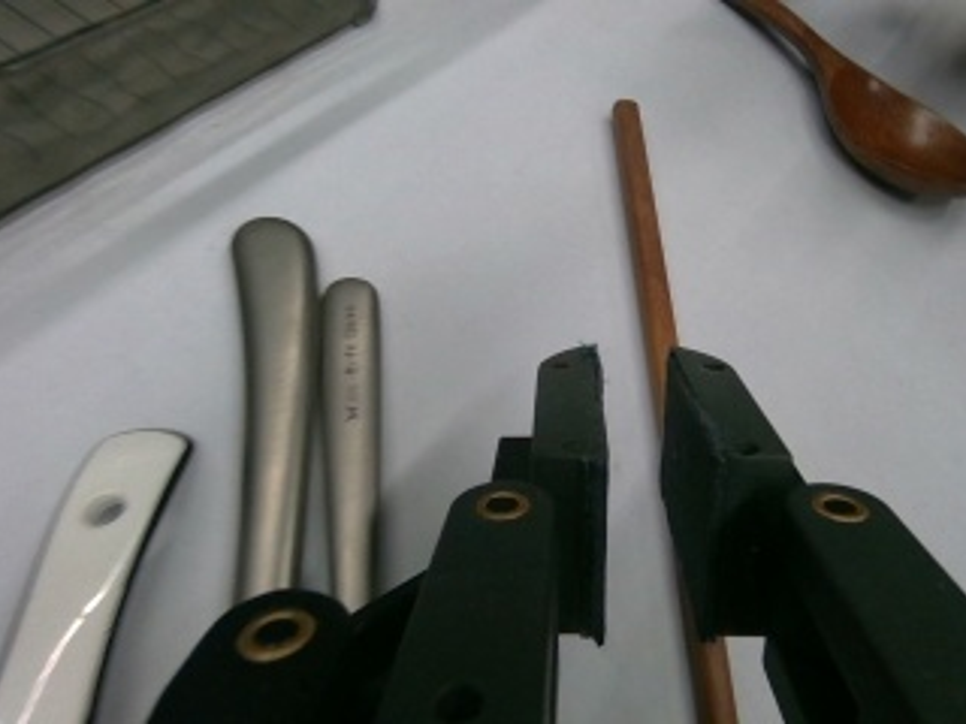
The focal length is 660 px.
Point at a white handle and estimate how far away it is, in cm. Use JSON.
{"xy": [76, 577], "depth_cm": 10.4}
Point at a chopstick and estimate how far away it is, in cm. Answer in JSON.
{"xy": [653, 303], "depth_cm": 16.2}
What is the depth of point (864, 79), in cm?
21.6
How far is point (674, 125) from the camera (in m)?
0.207
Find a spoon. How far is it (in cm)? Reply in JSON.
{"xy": [882, 128], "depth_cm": 20.9}
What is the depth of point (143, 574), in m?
0.116
